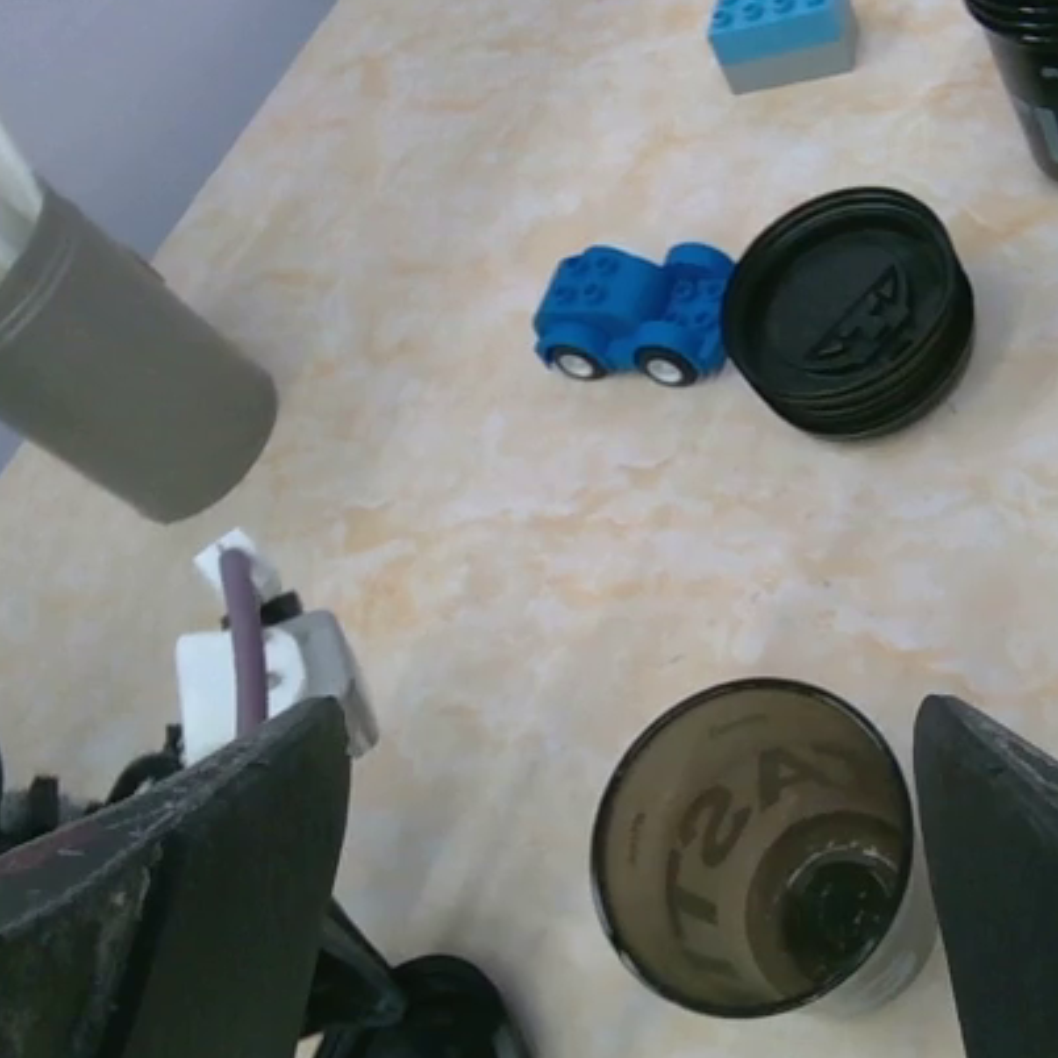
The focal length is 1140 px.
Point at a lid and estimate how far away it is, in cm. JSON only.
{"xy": [851, 288], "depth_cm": 44.0}
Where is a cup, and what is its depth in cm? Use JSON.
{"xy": [756, 867], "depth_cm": 35.8}
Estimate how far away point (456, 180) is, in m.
0.658
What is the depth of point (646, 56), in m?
0.638
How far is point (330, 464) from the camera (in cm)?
58.5
